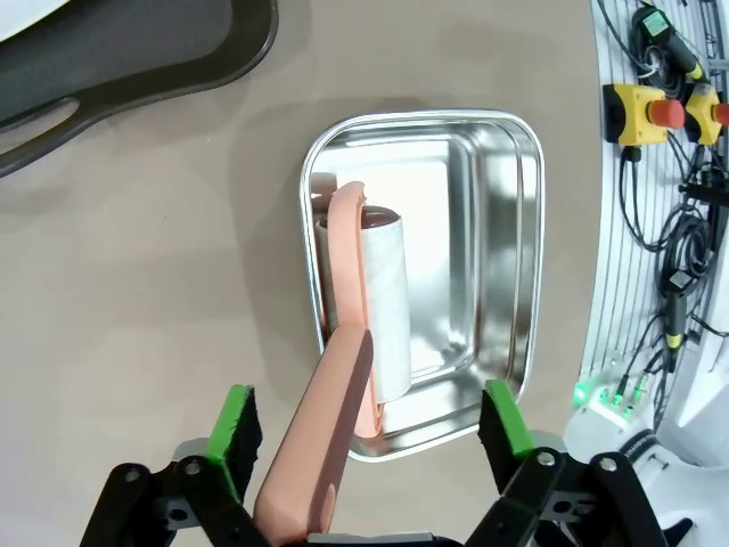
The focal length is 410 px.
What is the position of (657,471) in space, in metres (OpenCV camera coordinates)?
(0.421, 0.274, 0.439)

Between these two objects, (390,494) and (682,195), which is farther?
(682,195)

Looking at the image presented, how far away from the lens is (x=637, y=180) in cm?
49.8

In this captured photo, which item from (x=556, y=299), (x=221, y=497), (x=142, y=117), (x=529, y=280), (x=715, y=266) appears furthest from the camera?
(x=715, y=266)

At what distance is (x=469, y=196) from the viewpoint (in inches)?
9.67

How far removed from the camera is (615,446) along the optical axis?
0.512m

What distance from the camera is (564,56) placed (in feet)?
0.794

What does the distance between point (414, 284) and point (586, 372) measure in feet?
1.589

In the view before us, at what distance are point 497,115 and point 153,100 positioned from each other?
16.0cm

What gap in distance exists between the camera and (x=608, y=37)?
0.415 meters

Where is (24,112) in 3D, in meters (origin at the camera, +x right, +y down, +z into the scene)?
(-0.175, -0.087, 0.149)

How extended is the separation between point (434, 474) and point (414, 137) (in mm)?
270

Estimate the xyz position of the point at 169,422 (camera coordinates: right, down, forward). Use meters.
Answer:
(-0.123, 0.090, 0.233)

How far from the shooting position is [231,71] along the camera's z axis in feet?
0.534

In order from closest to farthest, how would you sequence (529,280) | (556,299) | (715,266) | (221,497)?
(221,497) → (529,280) → (556,299) → (715,266)

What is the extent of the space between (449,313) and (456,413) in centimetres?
6.6

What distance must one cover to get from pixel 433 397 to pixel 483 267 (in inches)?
3.60

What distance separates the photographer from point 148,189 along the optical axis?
190 mm

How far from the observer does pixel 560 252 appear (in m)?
0.292

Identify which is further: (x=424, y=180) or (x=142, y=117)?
(x=424, y=180)

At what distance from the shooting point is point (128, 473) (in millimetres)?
87

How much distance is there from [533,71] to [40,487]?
46.4cm
